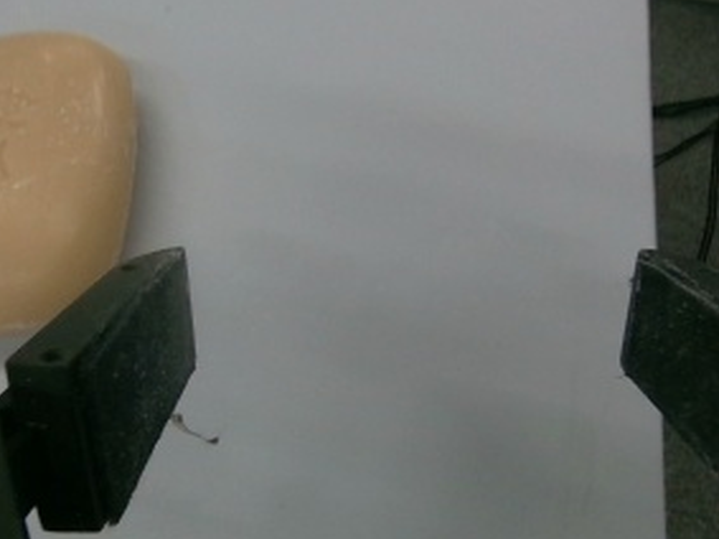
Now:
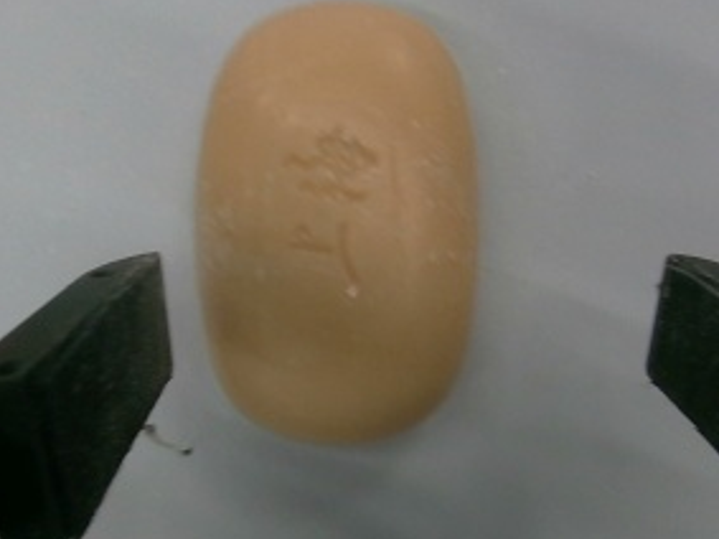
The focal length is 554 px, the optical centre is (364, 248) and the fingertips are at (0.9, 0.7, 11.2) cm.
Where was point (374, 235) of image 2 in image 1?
[27, 147]
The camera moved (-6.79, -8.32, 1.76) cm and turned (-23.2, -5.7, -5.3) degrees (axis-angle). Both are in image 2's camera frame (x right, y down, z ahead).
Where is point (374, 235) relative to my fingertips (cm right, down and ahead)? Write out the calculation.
In image 1: (27, 147)
Lens distortion: small
Without the rotation = (27, 147) rotated by (23.2, 5.7, 5.3) degrees = (68, -139)
Shift in y = -139 - 235 = -374 px
Pixels from centre = -139 - 248 = -387 px
Depth = (focal length · move down - pixels from centre · move ahead) / shift = (554 · (-8.32) - (-387) · 1.76) / (-374) = (-4609.28 - (-681.12)) / (-374) = -3928.16 / (-374) = 10.5 cm
Right of the camera = (x - centre x) · depth / focal length = (374 - 364) · 10.5 / 554 = 0.2 cm
Down from the camera = (y - centre y) · depth / focal length = (235 - 248) · 10.5 / 554 = -0.2 cm
From the fingertips = (right, down, depth) - fingertips = (0.2, -0.2, 10.5) - (0.9, 0.7, 11.2) = (-0.7, -0.9, -0.7) cm
Would closing now pinch that exact spot? maybe
